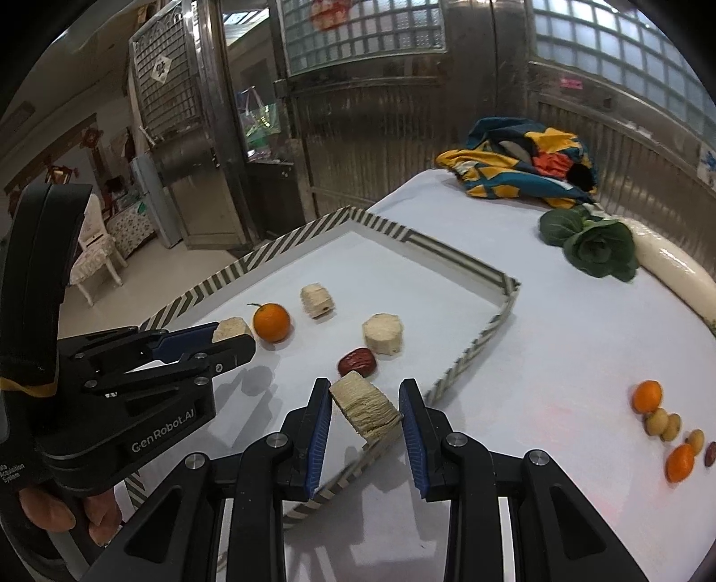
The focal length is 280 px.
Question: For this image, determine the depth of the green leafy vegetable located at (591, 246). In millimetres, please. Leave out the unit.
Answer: 263

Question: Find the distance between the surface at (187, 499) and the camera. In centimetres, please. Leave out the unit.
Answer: 4.9

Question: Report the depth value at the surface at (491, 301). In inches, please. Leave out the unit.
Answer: 9.2

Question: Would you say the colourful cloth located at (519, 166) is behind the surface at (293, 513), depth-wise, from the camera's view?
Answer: Yes

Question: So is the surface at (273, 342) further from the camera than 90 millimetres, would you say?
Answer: Yes

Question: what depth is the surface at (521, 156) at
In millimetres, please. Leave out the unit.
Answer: 408

